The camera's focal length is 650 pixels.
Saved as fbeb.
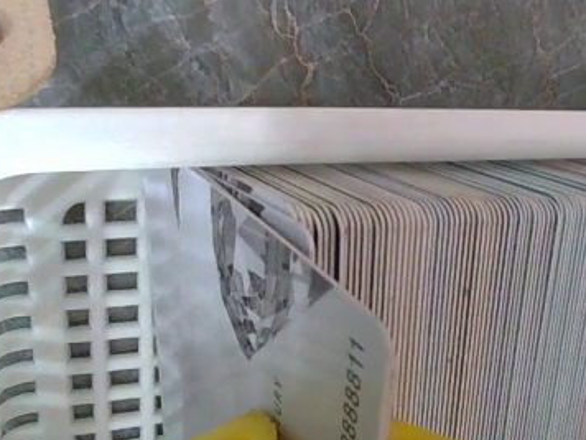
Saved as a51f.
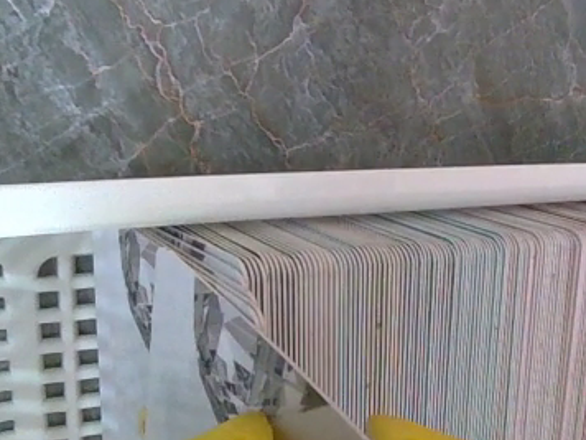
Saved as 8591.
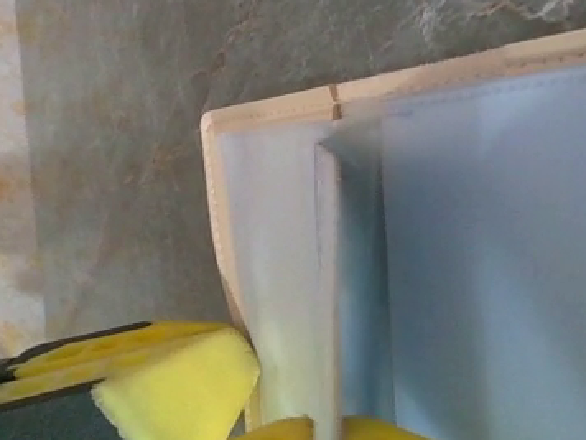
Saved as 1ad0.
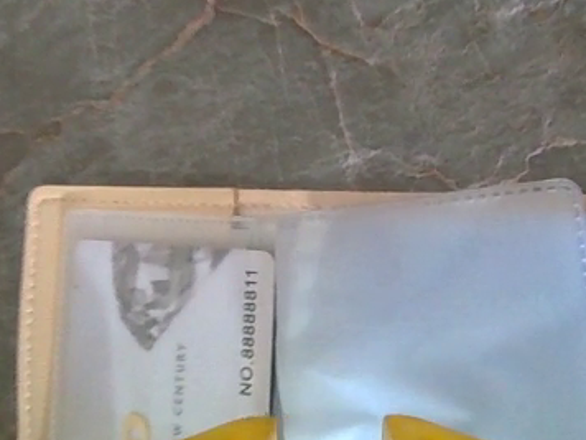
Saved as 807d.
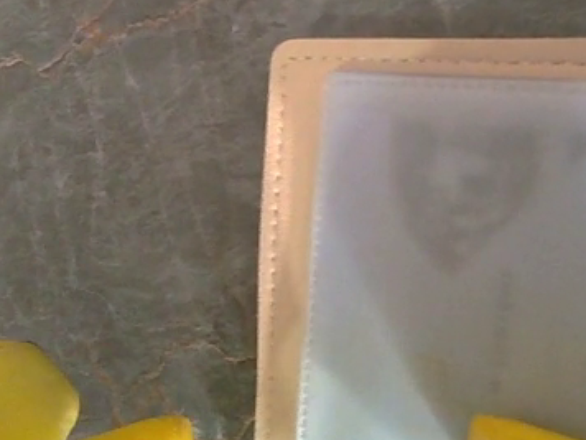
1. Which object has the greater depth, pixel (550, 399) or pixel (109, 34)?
Pixel (109, 34)
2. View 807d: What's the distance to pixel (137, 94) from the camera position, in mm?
Approximately 155 millimeters
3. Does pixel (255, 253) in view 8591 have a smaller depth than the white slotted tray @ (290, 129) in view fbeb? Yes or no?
No
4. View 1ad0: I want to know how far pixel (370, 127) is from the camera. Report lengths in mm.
Approximately 124 millimeters
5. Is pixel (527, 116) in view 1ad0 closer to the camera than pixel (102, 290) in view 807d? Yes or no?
Yes
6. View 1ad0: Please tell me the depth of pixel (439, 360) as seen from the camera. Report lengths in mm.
Approximately 104 millimeters
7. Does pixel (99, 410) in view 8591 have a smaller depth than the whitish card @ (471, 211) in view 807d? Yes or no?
No
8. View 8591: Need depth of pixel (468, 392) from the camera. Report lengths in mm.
Approximately 102 millimeters
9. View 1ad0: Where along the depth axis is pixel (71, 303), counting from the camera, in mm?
Approximately 150 millimeters
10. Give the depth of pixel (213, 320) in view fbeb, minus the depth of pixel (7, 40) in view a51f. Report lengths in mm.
-24 millimeters
